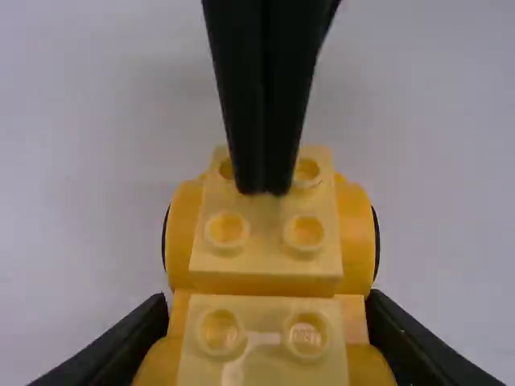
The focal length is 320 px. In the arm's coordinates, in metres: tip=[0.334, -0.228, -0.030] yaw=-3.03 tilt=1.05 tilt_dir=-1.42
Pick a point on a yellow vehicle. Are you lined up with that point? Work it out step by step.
Yellow vehicle: pixel (265, 273)
Going straight down, the gripper lands at: (266, 309)
Gap right in the image ≈ 0.003 m
Gap up in the image ≈ -0.002 m
Image right, in the arm's axes = (cos(yaw), sin(yaw)) = (cos(-3.03), sin(-3.03)) = (-0.994, -0.111)
Image up, in the arm's axes = (-sin(yaw), cos(yaw)) = (0.111, -0.994)
Move = gap right × image right + gap up × image up = 0.003 × (-0.994, -0.111) + (-0.002) × (0.111, -0.994) = (-0.003, 0.002) m
Goal = tip + move = (0.334, -0.228) + (-0.003, 0.002) = (0.331, -0.226) m
Distance to move = √((-0.003)² + 0.002²) = 0.004 m
Lined up (within 0.02 m)? 0.004 < 0.02, so yes
